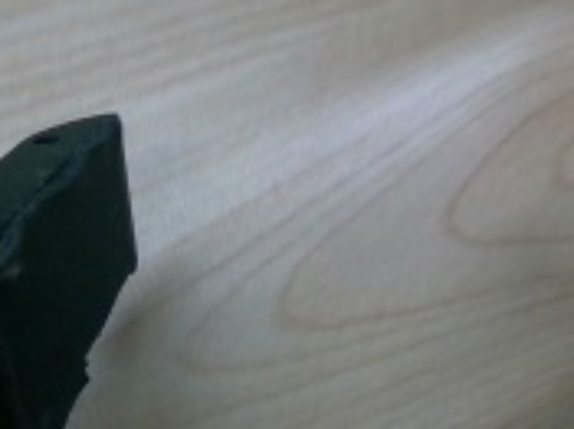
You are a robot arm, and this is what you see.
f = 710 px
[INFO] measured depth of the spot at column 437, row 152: 0.120 m
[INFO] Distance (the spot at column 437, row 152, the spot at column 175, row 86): 0.047 m
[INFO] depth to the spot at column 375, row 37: 0.130 m
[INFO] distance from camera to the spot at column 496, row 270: 0.111 m
